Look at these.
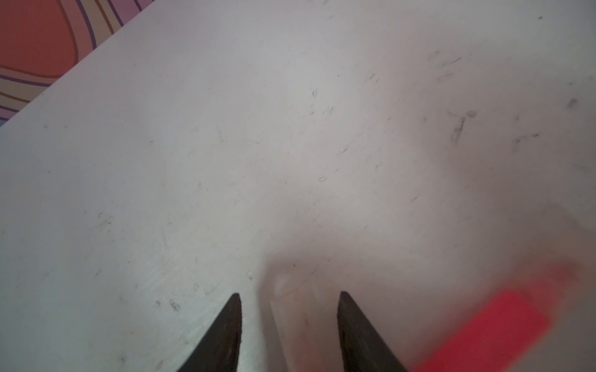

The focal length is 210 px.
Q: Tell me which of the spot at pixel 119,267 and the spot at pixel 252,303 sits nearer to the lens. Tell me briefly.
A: Looks like the spot at pixel 252,303.
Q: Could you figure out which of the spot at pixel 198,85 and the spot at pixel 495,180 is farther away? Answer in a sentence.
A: My answer is the spot at pixel 198,85.
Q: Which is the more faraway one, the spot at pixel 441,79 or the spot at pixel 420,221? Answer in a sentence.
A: The spot at pixel 441,79 is more distant.
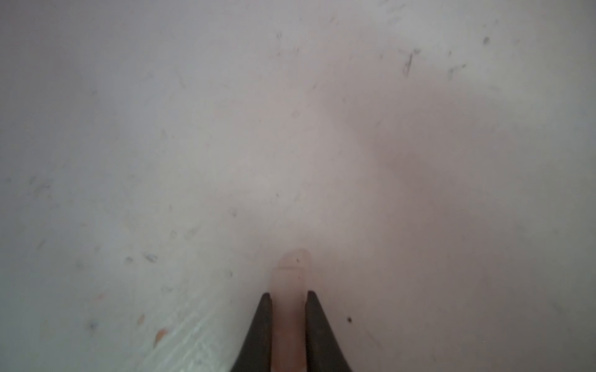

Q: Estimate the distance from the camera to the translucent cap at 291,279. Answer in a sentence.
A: The translucent cap at 291,279 sits about 0.100 metres away.
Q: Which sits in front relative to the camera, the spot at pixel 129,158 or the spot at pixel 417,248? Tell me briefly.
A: Going with the spot at pixel 417,248.
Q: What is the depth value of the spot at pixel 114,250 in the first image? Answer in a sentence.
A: The depth is 0.138 metres.
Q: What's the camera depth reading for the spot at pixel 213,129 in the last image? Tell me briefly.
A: Looks like 0.125 metres.
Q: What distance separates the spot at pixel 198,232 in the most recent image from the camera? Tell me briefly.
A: Depth: 0.108 metres.
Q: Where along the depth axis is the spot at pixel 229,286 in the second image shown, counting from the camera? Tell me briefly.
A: About 0.101 metres from the camera.
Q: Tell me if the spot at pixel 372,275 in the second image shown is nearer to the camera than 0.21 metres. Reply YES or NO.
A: YES.
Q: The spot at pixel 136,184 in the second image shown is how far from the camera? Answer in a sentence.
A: The camera is 0.118 metres from the spot at pixel 136,184 in the second image shown.
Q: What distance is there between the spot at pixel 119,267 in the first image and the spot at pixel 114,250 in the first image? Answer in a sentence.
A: They're about 0.012 metres apart.
